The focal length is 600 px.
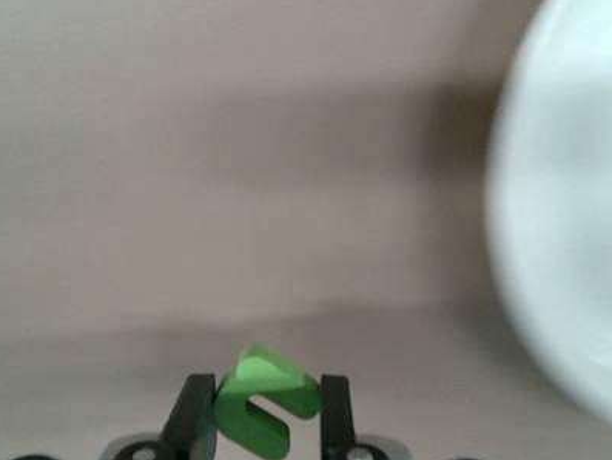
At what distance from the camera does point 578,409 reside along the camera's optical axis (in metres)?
0.224

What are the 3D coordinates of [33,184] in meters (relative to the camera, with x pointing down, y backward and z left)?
(-0.015, -0.188, 0.086)

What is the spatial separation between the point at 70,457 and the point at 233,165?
0.127 m

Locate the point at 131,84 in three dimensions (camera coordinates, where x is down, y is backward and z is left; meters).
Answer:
(-0.044, -0.178, 0.053)

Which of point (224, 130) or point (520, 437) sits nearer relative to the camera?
point (224, 130)

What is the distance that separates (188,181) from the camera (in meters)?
0.189

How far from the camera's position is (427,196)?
194 millimetres

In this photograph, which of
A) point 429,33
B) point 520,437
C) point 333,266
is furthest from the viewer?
point 520,437

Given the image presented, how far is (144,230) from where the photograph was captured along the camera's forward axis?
194 millimetres

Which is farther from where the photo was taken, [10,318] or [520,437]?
[520,437]

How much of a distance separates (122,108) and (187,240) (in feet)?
0.152

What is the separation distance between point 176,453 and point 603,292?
149 millimetres

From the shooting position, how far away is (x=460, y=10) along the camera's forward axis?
0.571ft

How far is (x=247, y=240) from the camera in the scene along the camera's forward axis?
0.646 ft

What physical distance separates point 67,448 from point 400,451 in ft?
0.397

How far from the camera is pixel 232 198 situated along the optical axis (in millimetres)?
192

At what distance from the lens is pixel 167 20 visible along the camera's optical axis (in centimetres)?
17.3

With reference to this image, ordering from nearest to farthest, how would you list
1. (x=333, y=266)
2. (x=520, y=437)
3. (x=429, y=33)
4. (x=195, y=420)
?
(x=195, y=420), (x=429, y=33), (x=333, y=266), (x=520, y=437)

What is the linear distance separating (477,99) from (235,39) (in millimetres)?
77

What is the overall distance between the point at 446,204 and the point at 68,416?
153 millimetres

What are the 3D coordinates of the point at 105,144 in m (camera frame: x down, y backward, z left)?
(-0.027, -0.184, 0.062)

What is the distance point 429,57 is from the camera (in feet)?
0.586
